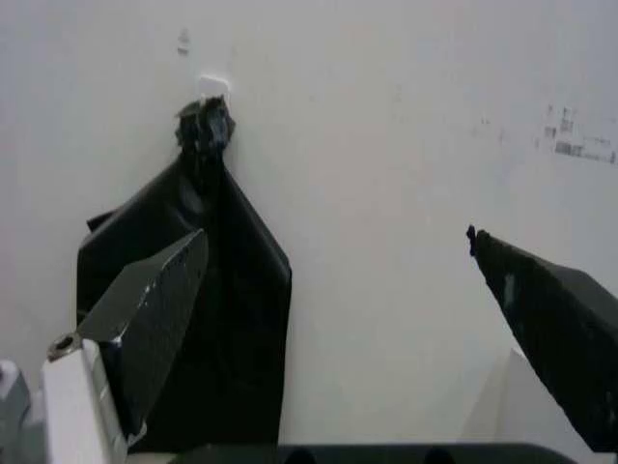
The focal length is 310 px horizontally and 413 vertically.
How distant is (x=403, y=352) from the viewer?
1.579 ft

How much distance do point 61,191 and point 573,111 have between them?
0.760 m

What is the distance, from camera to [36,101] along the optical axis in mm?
460

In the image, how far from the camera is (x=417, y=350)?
18.92 inches

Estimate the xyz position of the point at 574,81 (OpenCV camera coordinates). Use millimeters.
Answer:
(386, -164, 447)

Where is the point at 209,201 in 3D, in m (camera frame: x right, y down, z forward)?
(-0.134, -0.034, 0.437)

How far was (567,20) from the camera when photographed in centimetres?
44.0

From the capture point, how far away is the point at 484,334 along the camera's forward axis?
1.563 feet

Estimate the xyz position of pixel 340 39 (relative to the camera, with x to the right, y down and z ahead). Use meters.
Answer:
(0.050, -0.209, 0.447)

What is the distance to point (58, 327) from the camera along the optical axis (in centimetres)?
48.8

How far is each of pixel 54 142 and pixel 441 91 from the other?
57.2cm

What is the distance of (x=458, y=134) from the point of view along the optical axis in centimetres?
45.5

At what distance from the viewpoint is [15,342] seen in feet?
1.610

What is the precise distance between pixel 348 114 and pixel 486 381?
372 mm

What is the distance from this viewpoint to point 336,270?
0.473 meters

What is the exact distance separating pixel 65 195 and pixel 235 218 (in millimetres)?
270

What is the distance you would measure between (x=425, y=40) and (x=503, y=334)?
349 millimetres

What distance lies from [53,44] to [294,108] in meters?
0.356
